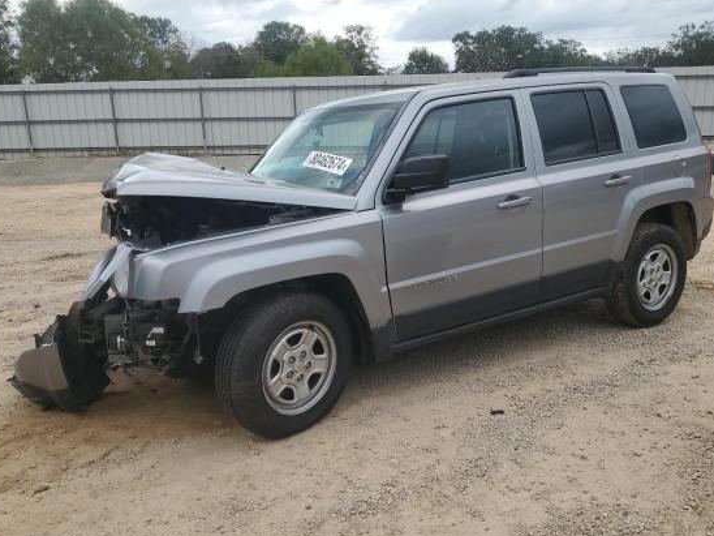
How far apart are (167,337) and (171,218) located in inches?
31.6

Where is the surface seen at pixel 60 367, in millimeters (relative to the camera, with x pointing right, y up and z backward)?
(-1768, -591, -3961)

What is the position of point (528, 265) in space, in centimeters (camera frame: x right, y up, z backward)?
(118, 2, -458)

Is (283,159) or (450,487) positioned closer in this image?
(450,487)

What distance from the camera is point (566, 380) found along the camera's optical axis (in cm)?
448

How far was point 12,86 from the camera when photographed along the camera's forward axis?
80.2ft

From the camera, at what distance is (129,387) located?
4620 mm

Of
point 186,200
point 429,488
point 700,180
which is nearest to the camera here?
point 429,488

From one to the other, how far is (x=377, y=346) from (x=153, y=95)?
892 inches

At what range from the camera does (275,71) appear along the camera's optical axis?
6190 cm

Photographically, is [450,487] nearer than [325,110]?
Yes

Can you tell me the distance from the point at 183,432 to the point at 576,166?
3.24 m

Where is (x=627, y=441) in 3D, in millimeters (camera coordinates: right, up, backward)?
(1488, -954, -3640)

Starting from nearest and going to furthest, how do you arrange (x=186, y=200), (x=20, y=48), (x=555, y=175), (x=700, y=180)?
(x=186, y=200) < (x=555, y=175) < (x=700, y=180) < (x=20, y=48)

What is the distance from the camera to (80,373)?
4104 millimetres

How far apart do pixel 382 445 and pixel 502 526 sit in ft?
3.04

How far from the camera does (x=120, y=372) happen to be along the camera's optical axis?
16.1ft

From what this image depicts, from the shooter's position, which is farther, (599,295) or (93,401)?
(599,295)

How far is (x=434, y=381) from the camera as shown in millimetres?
4542

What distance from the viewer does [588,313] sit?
5.88m

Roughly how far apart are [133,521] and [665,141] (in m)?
4.71

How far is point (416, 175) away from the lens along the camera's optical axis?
149 inches

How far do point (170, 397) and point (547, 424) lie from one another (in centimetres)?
244
